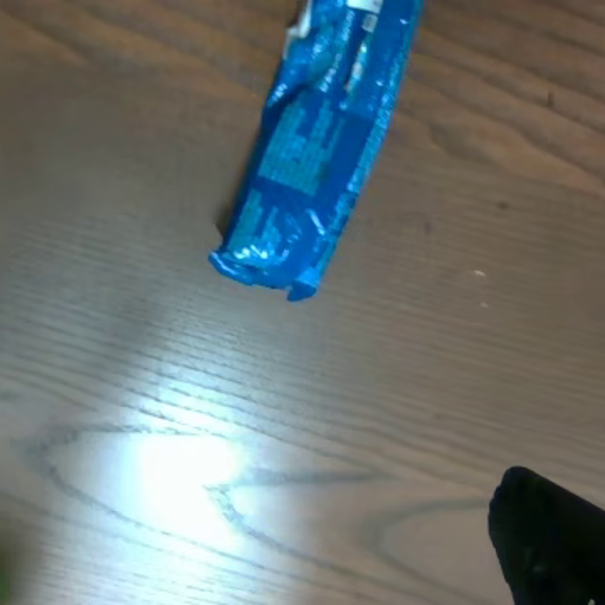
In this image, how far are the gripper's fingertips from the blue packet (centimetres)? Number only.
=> 19.5
